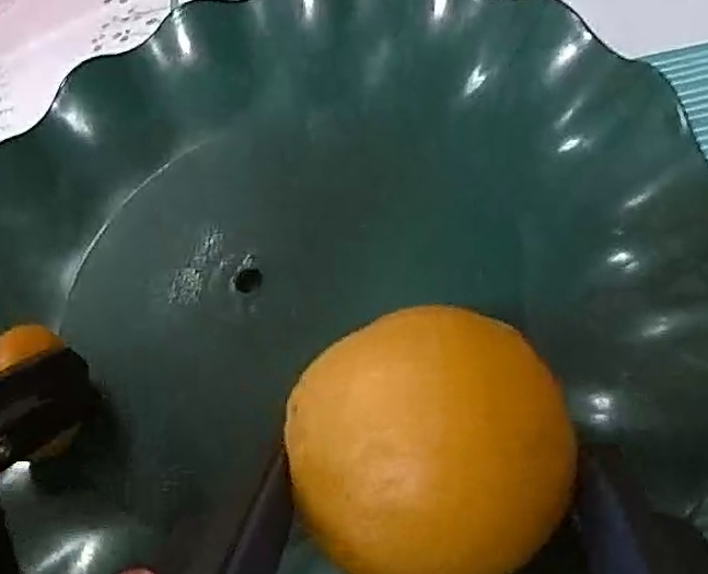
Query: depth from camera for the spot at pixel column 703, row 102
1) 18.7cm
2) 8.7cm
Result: 1)
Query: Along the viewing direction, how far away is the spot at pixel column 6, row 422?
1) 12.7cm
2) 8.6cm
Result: 1)
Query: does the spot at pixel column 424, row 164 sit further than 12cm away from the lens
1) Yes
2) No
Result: 1)
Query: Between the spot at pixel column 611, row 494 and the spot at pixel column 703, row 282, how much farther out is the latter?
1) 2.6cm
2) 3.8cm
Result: 2)
